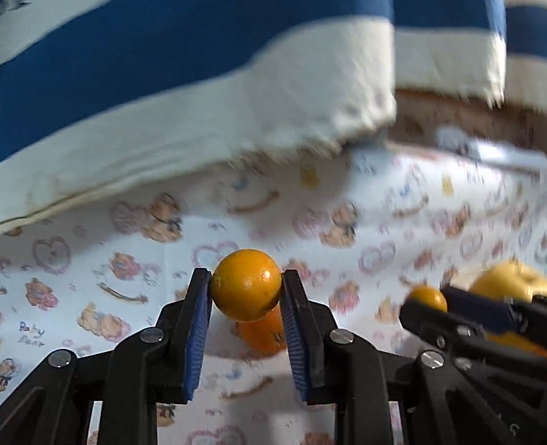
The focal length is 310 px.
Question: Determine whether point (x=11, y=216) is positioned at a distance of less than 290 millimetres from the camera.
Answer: Yep

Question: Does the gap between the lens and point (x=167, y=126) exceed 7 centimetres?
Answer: Yep

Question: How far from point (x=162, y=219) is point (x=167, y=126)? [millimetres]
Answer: 82

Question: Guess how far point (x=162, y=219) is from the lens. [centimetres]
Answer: 20.8

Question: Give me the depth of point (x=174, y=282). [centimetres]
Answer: 22.5

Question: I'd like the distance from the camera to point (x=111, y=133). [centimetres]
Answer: 13.7

